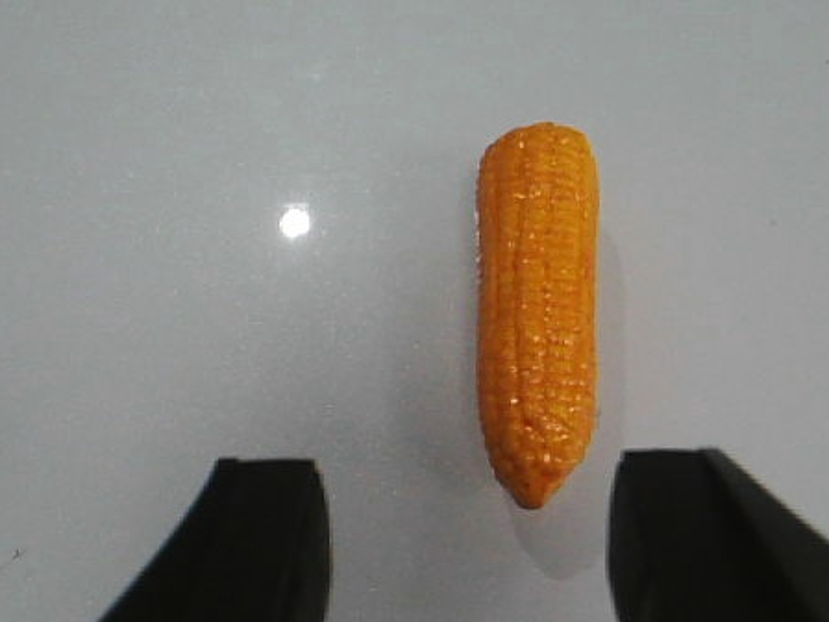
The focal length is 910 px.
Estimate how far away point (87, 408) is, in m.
0.331
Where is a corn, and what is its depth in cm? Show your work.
Location: (539, 180)
Edges: (538, 124), (538, 506)
Size in pixels = 506 - 124 = 382 px
True size ~ 13.2 cm
Depth = focal length * true size / size in pixels = 910 * 13.2 / 382 = 31.4 cm
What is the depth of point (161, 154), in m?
0.381
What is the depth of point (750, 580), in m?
0.090
